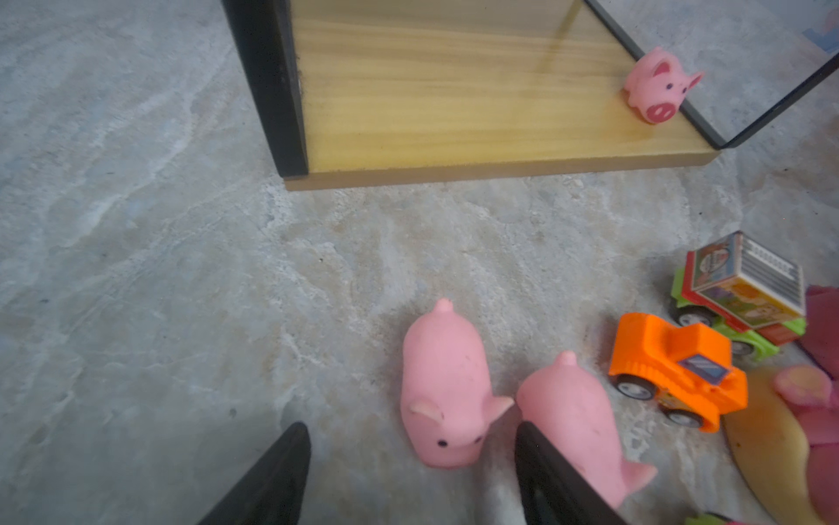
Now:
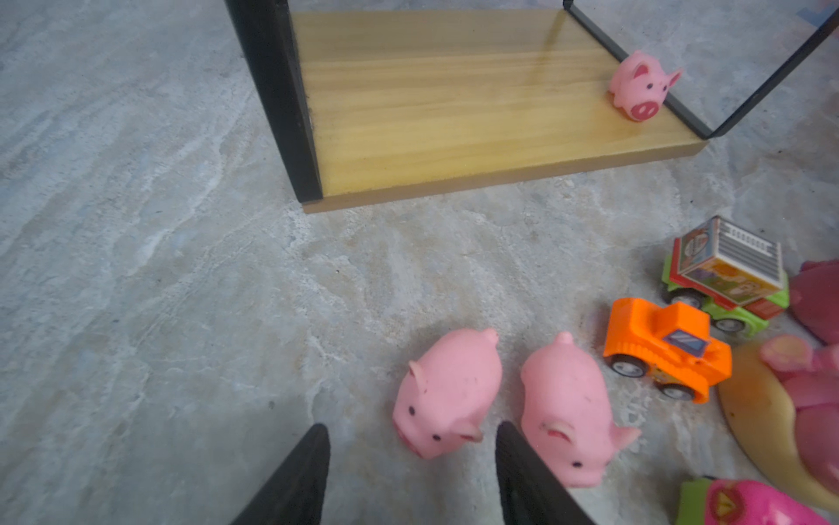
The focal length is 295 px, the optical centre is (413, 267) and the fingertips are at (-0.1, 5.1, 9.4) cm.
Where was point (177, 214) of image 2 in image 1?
[133, 178]
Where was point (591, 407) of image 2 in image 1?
[600, 441]
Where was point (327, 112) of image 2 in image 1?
[318, 77]
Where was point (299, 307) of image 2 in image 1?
[274, 298]
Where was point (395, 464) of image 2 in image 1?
[375, 489]
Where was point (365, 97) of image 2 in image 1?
[363, 65]
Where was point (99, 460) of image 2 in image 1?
[9, 474]
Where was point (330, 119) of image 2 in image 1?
[322, 86]
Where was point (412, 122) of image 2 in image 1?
[414, 98]
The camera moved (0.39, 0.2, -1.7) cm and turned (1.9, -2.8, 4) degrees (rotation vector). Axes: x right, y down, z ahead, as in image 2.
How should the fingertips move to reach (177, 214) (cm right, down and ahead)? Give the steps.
In image 1: (133, 178)
Lens distortion: small
Corrected for the turn = (133, 178) rotated by (-1.9, 2.8, -4) degrees = (156, 210)
Disparity in x = 156 - 177 = -21 px
Pixels from centre = 156 - 413 = -257 px
Depth = (focal length * move right - pixels from centre * move ahead) / disparity = (295 * 0.39 - (-257) * (-1.7)) / (-21) = (115.05 - 436.9) / (-21) = -321.85 / (-21) = 15.3 cm
Right of the camera: about -12.3 cm
Down from the camera: about -2.6 cm
Offset = (right, down, depth) - fingertips = (-12.3, -2.6, 15.3) - (-0.1, 5.1, 9.4) = (-12.2, -7.7, 5.9) cm
If I closed now, would that point be between the fingertips? no
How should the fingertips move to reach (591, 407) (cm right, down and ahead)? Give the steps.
In image 1: (600, 441)
Lens distortion: small
Corrected for the turn = (600, 441) rotated by (-1.9, 2.8, -4) degrees = (638, 446)
Disparity in x = 638 - 591 = 47 px
Pixels from centre = 638 - 413 = 225 px
Depth = (focal length * move right - pixels from centre * move ahead) / disparity = (295 * 0.39 - 225 * (-1.7)) / 47 = (115.05 - (-382.5)) / 47 = 497.55 / 47 = 10.6 cm
Right of the camera: about 6.4 cm
Down from the camera: about 4.7 cm
Offset = (right, down, depth) - fingertips = (6.4, 4.7, 10.6) - (-0.1, 5.1, 9.4) = (6.5, -0.4, 1.2) cm
If I closed now, would that point be between the fingertips? no
